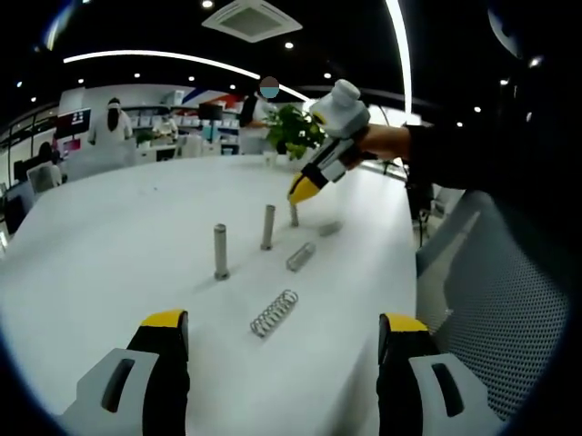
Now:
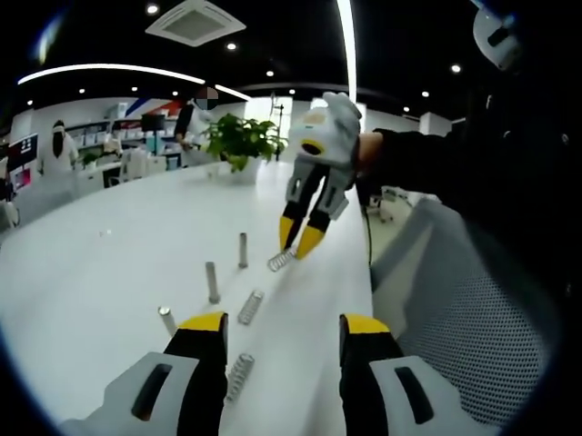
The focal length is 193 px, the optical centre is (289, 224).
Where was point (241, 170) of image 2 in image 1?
[299, 158]
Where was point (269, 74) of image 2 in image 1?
[327, 76]
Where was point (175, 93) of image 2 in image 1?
[232, 86]
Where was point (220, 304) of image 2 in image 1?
[270, 254]
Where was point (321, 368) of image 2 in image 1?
[364, 327]
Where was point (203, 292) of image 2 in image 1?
[254, 242]
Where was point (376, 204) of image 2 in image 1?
[424, 219]
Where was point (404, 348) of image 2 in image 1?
[444, 327]
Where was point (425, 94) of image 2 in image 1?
[477, 109]
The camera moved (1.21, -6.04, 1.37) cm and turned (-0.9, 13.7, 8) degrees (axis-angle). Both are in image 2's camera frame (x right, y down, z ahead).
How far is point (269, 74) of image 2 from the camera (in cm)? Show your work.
Match in image 1: (327, 76)
Lens distortion: too large to triangulate
Depth: about 332.5 cm
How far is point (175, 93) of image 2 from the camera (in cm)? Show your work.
Match in image 1: (232, 86)
Lens distortion: too large to triangulate
Depth: about 346.2 cm
